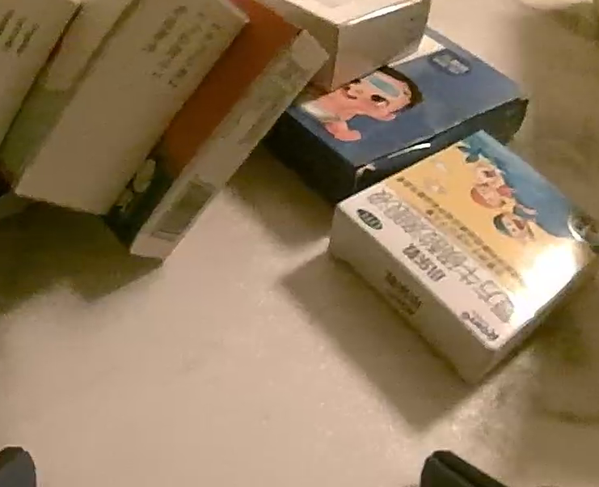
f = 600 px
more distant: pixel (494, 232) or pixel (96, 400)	pixel (494, 232)
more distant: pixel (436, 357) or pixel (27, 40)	pixel (436, 357)
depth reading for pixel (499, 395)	7 in
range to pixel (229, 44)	7 in
